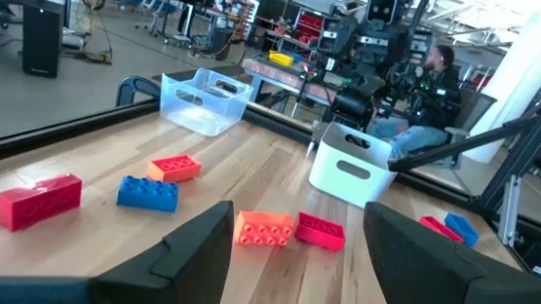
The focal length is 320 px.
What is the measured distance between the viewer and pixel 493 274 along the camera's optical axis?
0.193ft

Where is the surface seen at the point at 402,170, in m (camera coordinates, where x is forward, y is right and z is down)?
(0.700, 0.296, 0.041)

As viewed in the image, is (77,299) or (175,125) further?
(175,125)

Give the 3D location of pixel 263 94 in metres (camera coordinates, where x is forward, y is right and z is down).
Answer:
(2.326, -0.048, -0.421)

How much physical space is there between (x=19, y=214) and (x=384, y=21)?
0.555 meters

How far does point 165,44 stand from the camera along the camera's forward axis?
175.09 inches

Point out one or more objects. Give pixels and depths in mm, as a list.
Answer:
- orange block [262, 229]: 358 mm
- red block [320, 231]: 397 mm

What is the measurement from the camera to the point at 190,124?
2.007 feet

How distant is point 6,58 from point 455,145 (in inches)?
143.92

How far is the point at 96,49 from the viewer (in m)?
3.602

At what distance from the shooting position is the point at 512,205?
627 mm

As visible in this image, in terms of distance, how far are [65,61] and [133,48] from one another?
87.8 centimetres

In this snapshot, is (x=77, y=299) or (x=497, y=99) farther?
(x=497, y=99)

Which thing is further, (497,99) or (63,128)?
(497,99)

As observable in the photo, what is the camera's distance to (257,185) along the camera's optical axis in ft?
1.630

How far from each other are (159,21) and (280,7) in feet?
5.989

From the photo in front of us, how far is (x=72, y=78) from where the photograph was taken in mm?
2988

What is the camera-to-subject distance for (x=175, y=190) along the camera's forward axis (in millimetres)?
371
